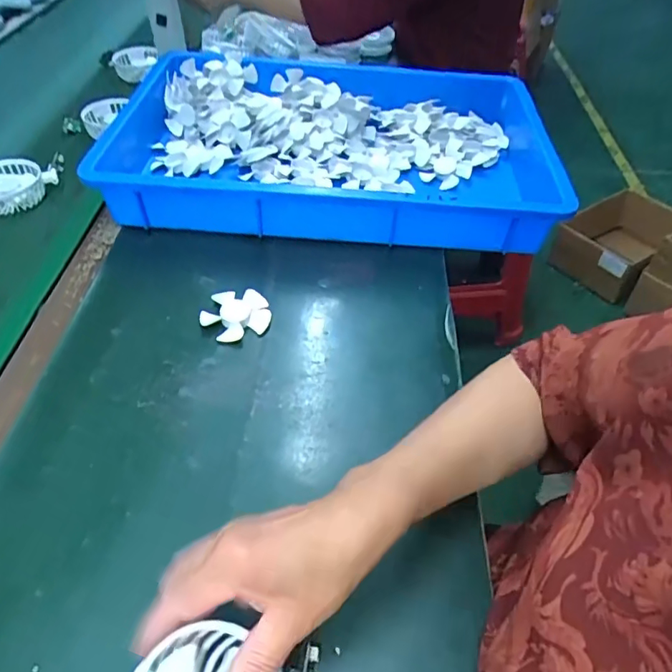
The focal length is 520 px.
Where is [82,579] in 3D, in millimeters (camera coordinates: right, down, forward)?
(-183, 176, 372)

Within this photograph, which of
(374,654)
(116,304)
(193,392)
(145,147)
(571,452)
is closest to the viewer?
(374,654)

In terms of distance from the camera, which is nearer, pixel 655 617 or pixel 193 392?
pixel 655 617

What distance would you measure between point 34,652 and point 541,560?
0.331 meters

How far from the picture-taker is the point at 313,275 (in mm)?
598

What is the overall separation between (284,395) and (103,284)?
0.818 ft

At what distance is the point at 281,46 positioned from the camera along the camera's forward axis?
2.850 feet

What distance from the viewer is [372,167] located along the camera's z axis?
0.729m

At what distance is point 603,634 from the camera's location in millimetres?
233

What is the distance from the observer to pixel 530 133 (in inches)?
30.29

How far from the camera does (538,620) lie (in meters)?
0.265

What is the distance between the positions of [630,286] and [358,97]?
1.026 meters

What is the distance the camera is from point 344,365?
515mm

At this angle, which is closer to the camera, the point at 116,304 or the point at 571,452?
the point at 571,452

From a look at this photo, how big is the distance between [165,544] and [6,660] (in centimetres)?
11.5

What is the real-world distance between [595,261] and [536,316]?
0.742 feet

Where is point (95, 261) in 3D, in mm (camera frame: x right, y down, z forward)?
(-278, -86, 595)

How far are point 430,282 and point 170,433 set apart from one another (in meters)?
0.327

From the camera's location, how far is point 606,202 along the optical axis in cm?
166.4

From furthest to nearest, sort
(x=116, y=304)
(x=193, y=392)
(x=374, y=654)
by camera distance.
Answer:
(x=116, y=304)
(x=193, y=392)
(x=374, y=654)

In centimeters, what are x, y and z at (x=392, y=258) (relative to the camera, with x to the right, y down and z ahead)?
(6.9, -9.3, 62.4)

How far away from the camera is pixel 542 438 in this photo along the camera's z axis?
1.247ft

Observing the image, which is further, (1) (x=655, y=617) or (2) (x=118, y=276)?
(2) (x=118, y=276)
